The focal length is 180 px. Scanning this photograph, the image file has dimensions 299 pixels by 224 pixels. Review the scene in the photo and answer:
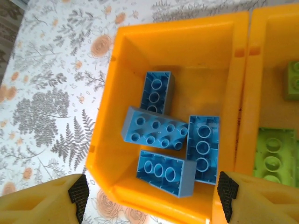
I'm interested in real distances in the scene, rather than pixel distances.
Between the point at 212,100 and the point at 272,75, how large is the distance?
0.210ft

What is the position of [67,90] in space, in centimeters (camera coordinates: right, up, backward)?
(-14.4, 3.7, -31.4)

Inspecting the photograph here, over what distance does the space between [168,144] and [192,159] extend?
0.028m

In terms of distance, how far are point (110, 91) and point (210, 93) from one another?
112mm

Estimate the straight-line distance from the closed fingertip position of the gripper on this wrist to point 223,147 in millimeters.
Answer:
55

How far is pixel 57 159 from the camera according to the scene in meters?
0.288

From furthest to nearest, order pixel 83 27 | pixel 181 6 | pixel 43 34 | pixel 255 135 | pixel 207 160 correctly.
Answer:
pixel 43 34, pixel 83 27, pixel 181 6, pixel 207 160, pixel 255 135

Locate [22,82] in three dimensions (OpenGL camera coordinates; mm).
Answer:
(-271, 61, -379)

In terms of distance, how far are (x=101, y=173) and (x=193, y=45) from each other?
150 mm

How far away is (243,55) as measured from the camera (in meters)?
0.127

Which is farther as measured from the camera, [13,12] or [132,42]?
[13,12]

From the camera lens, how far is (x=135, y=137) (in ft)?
0.563

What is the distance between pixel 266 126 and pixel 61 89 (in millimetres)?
313

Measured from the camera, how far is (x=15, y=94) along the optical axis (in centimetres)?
37.9

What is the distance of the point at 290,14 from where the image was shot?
120 mm

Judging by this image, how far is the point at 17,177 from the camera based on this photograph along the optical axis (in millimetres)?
318

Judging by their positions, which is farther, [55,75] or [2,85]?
[2,85]

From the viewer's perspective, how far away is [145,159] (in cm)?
20.4

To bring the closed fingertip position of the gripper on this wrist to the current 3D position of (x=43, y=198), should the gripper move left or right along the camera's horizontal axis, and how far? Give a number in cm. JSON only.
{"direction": "left", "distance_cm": 4.2}

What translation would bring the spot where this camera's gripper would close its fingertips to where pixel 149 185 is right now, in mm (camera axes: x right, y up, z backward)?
(-3, -39, -90)

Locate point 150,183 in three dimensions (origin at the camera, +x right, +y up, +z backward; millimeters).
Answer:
(0, -71, -180)

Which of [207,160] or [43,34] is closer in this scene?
[207,160]

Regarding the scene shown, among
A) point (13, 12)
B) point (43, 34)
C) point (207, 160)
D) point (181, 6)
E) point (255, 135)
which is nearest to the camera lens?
point (255, 135)

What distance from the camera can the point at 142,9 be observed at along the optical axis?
28.3cm

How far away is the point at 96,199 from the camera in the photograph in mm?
242

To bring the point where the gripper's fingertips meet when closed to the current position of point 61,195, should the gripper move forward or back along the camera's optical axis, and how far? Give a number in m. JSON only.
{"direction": "back", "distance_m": 0.025}

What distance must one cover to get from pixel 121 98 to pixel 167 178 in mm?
89
